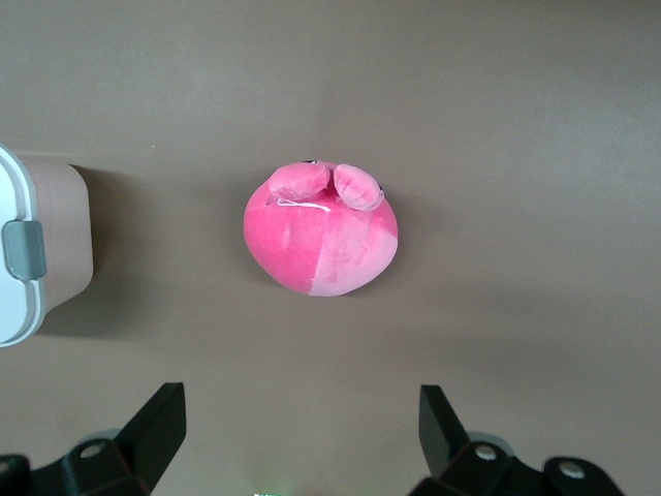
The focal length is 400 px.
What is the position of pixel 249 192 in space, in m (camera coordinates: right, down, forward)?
(-0.116, -0.079, 0.556)

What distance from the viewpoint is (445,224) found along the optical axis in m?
0.550

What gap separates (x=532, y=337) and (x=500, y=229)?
0.166 meters

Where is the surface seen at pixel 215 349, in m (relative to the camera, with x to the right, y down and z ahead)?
(-0.178, 0.152, 0.603)

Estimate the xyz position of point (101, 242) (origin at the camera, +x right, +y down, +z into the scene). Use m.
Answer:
(-0.339, -0.011, 0.581)

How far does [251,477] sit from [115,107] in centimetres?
59.7

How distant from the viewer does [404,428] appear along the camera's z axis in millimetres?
611

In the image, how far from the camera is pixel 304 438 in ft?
2.049

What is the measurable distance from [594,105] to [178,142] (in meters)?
0.553

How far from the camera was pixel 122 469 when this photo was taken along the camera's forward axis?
0.339ft

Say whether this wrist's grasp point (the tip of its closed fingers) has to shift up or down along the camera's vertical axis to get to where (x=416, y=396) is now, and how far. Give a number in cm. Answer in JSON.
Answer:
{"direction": "down", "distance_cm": 16.1}

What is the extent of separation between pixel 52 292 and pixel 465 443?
0.533 m

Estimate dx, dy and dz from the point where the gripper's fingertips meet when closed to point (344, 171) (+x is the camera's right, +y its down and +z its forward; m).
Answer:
(0.022, -0.138, 0.235)

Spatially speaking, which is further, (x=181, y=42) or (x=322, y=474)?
(x=322, y=474)

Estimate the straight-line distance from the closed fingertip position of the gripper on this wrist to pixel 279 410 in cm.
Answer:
49.7

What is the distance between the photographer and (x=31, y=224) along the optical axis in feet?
1.423

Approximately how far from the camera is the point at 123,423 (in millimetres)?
637

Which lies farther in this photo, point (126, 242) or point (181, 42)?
point (126, 242)

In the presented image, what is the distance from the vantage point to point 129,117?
54.5cm

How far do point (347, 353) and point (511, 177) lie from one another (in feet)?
1.110

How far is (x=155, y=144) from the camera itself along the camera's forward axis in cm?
55.0

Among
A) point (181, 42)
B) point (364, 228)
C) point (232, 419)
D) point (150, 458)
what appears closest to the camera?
point (150, 458)

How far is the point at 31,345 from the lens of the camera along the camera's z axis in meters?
0.618

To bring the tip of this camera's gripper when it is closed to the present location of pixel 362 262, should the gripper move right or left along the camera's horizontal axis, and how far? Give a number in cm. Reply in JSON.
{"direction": "right", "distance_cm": 4.3}

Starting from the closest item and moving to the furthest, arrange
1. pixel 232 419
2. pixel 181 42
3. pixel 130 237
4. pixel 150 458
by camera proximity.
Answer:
pixel 150 458, pixel 181 42, pixel 130 237, pixel 232 419

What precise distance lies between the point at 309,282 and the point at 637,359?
49.6 cm

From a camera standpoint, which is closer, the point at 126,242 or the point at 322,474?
the point at 126,242
